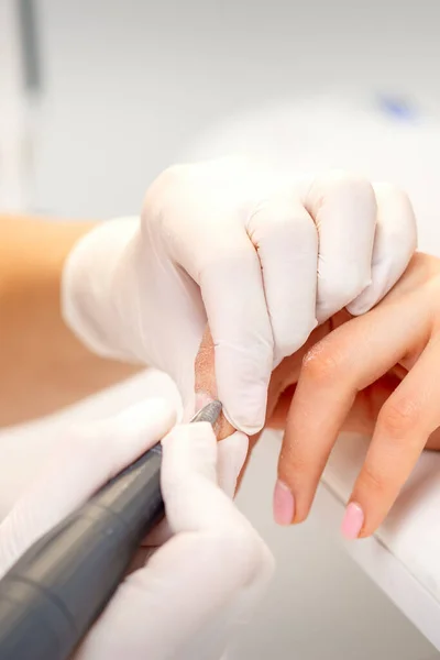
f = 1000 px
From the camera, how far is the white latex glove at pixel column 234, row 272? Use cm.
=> Estimated at 33.6 centimetres.
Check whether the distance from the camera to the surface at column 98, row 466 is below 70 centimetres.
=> yes
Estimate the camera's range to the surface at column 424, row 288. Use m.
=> The depth is 0.344 metres.
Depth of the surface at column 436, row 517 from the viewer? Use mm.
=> About 317 millimetres from the camera.
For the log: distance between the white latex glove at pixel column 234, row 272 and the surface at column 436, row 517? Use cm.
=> 10.3 centimetres or so.
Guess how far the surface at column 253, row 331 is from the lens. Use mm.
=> Maybe 335 millimetres.
